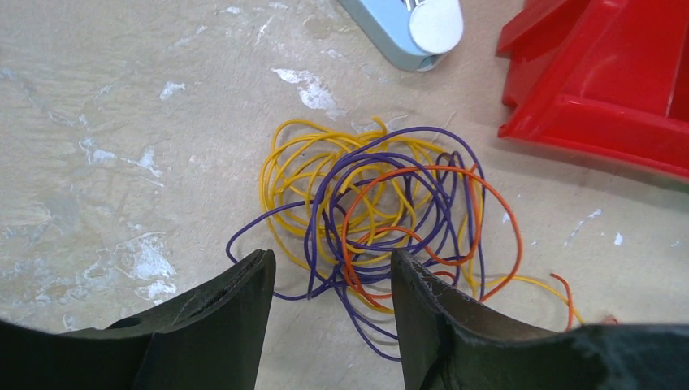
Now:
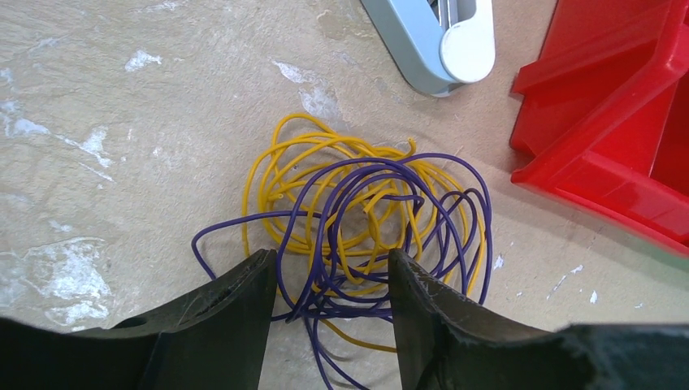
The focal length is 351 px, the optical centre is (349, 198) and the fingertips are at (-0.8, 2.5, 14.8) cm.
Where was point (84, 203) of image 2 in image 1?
[147, 206]
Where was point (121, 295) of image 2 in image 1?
[183, 274]
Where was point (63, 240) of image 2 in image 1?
[137, 236]
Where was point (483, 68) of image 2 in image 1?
[452, 37]
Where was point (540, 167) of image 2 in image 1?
[520, 120]
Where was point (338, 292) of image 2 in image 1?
[353, 267]
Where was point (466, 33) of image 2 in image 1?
[431, 9]
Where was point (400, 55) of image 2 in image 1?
[378, 41]
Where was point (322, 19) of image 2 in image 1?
[308, 24]
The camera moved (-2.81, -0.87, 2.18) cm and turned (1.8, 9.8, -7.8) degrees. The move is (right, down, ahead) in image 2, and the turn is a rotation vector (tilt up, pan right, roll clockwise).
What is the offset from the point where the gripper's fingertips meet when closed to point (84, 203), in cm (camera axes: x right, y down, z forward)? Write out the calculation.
In image 1: (147, 206)
Lens distortion: small
Corrected for the turn = (147, 206) rotated by (-1.8, -9.8, 7.8) degrees = (58, 183)
Shift in x = 58 - 84 = -26 px
Pixels from centre = 58 - 349 = -291 px
Depth = (focal length * move right - pixels from centre * move ahead) / shift = (351 * (-2.81) - (-291) * 2.18) / (-26) = (-986.31 - (-634.38)) / (-26) = -351.93 / (-26) = 13.5 cm
Right of the camera ≈ -10.4 cm
Down from the camera ≈ 0.2 cm
From the fingertips = (right, down, depth) - fingertips = (-10.4, 0.2, 13.5) - (-0.8, 2.5, 14.8) = (-9.6, -2.3, -1.3) cm
Would closing now pinch that exact spot? no
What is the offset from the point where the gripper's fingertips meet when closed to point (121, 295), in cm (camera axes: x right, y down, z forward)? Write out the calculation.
In image 1: (183, 274)
Lens distortion: small
Corrected for the turn = (183, 274) rotated by (-1.8, -9.8, 7.8) degrees = (90, 264)
Shift in x = 90 - 121 = -31 px
Pixels from centre = 90 - 349 = -259 px
Depth = (focal length * move right - pixels from centre * move ahead) / shift = (351 * (-2.81) - (-259) * 2.18) / (-31) = (-986.31 - (-564.62)) / (-31) = -421.69 / (-31) = 13.6 cm
Right of the camera ≈ -9.0 cm
Down from the camera ≈ 3.8 cm
From the fingertips = (right, down, depth) - fingertips = (-9.0, 3.8, 13.6) - (-0.8, 2.5, 14.8) = (-8.2, 1.3, -1.2) cm
Would closing now pinch that exact spot? no
